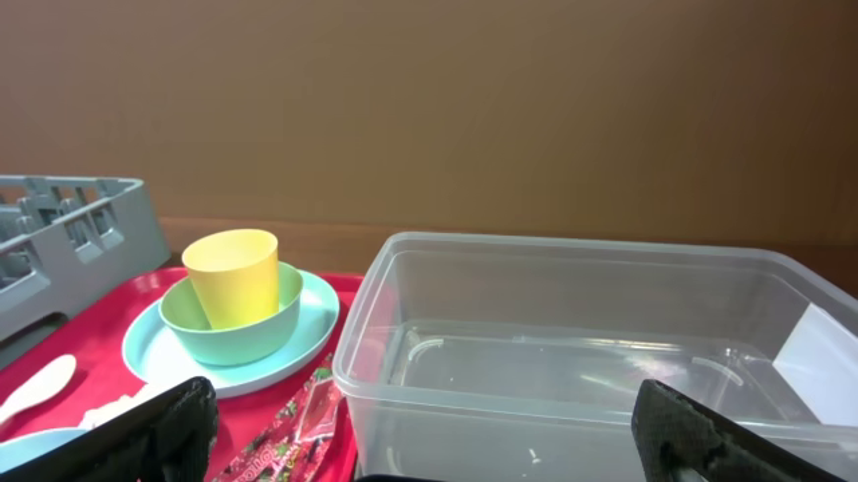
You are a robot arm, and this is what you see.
Fill the blank with left or right so the sentence is correct for the camera view: 'The gripper is not to the ___ of the yellow cup.' Left
Suppose the lens faces south horizontally: is the yellow cup more to the east or west of the image centre? East
